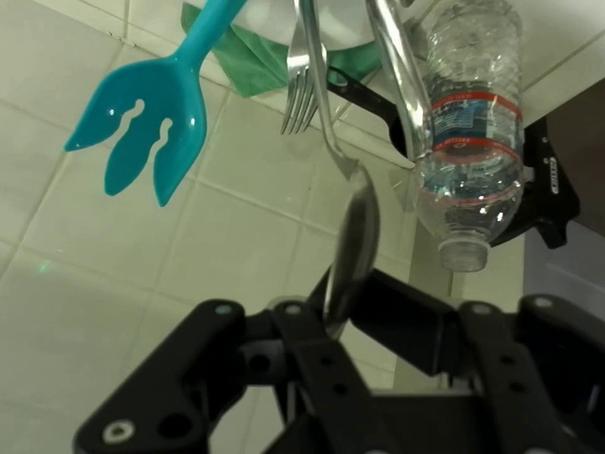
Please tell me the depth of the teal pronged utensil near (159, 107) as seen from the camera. Depth: 25.7 centimeters.
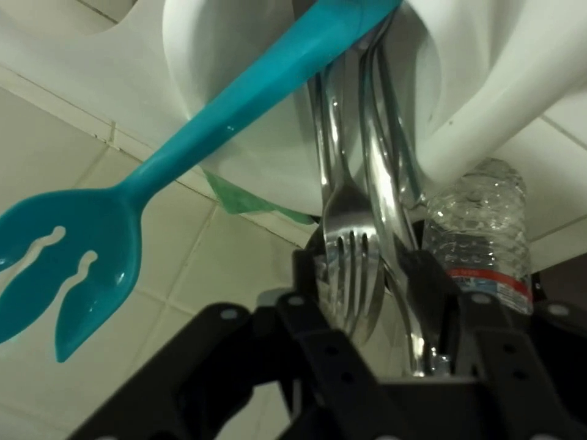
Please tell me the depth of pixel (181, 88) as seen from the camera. Depth: 18.7 centimeters.
